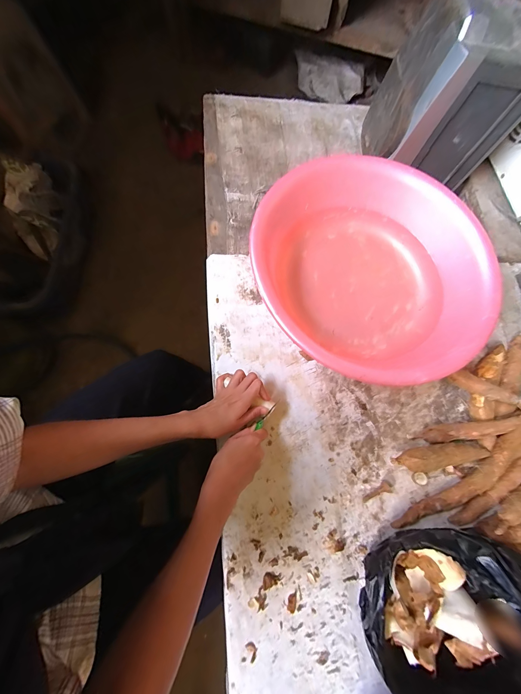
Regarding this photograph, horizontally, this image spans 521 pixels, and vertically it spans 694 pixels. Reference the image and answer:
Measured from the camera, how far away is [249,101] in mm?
672

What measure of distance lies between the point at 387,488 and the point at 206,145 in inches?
31.08

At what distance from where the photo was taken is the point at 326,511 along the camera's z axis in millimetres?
430

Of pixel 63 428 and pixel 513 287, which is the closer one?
pixel 63 428

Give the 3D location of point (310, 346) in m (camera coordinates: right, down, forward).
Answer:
(0.073, 0.000, 0.397)

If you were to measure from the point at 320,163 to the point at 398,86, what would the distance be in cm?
21.2

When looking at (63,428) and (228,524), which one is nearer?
(63,428)

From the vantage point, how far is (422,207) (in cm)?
52.0

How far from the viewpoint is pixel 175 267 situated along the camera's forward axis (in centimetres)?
134.3

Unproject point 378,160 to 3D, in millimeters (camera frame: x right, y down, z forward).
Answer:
(220, -347, 501)

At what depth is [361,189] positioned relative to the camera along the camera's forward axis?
53.5 cm

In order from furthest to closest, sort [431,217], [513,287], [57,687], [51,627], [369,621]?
[513,287] > [431,217] > [369,621] > [51,627] > [57,687]

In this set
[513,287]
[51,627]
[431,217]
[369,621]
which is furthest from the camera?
[513,287]

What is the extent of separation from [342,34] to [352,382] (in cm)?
177.5

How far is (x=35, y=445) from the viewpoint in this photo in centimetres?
28.1

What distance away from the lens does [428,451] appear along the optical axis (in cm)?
43.9

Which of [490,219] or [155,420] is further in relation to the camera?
[490,219]

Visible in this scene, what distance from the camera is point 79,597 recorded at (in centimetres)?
33.5

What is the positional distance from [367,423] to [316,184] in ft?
1.483

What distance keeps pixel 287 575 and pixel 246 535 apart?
83 millimetres

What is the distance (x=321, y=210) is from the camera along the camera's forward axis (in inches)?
21.45

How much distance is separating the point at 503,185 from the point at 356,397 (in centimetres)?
61.2

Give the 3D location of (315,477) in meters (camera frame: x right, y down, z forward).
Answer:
(0.090, 0.214, 0.443)
